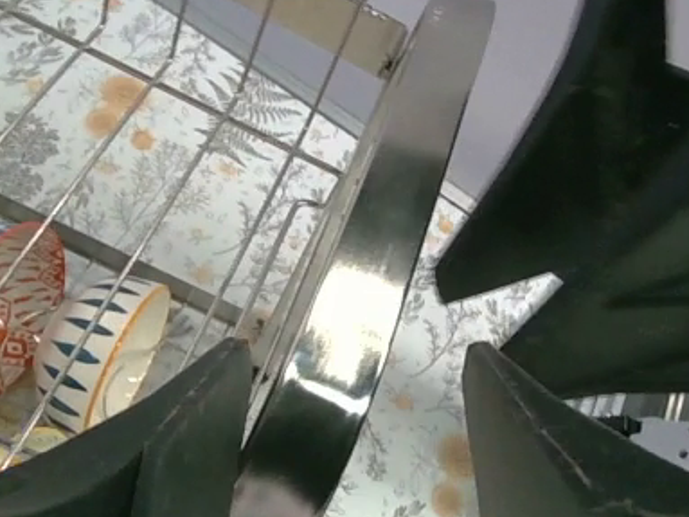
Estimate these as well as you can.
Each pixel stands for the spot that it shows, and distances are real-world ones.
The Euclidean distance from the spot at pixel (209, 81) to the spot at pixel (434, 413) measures 396 millimeters.
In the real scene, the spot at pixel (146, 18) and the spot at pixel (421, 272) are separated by 388 millimeters, point to point.
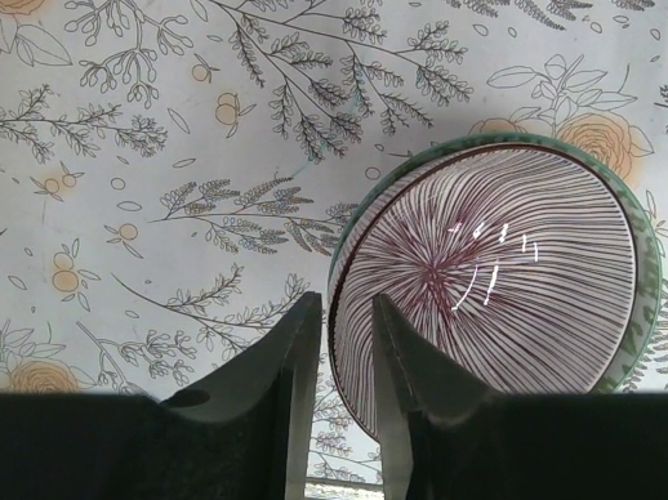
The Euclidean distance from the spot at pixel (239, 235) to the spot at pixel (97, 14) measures 112 millimeters.
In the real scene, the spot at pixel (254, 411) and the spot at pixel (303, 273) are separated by 174 millimeters, point to point.
